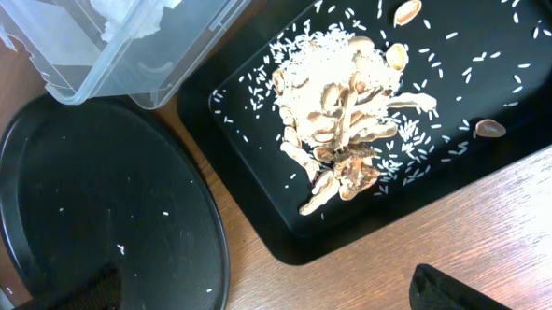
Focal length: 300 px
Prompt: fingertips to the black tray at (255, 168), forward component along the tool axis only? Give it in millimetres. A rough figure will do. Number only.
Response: 195

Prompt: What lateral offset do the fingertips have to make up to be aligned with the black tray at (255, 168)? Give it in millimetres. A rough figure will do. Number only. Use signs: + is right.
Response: -10

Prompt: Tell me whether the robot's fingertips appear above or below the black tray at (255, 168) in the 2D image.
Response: below

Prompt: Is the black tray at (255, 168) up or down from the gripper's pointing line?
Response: down

